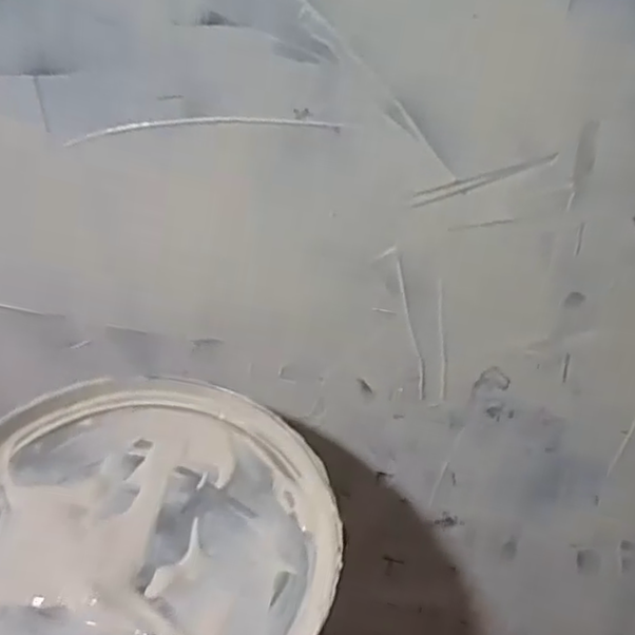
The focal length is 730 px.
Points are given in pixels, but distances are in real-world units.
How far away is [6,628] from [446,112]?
243 mm

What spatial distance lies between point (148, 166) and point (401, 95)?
101 millimetres

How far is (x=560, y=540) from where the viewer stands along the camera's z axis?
386mm

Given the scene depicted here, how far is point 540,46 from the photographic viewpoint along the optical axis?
0.278 meters

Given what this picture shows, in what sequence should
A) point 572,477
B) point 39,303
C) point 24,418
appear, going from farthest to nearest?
point 572,477, point 39,303, point 24,418

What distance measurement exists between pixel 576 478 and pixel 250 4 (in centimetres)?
25.9

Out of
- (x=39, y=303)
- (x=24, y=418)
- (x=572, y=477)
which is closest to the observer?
(x=24, y=418)

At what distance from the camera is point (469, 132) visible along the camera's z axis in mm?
290

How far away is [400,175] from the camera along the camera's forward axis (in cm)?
29.8

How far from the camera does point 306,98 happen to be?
28.5cm

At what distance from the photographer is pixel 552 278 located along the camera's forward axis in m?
0.319

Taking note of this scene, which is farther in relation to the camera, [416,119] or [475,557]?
[475,557]

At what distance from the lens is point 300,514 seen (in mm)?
280

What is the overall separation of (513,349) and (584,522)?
0.379 ft

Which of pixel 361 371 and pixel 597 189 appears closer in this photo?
pixel 597 189

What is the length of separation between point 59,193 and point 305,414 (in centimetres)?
14.3

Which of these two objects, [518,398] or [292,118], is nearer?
[292,118]

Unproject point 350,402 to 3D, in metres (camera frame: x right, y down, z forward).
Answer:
(0.016, 0.042, 0.347)

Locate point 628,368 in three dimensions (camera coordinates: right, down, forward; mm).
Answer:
(139, 25, 337)

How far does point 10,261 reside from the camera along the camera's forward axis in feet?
1.040

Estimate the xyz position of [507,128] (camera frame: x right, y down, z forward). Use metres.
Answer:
(0.069, -0.067, 0.290)

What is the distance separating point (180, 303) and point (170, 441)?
63 mm

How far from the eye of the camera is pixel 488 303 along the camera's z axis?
0.324 meters
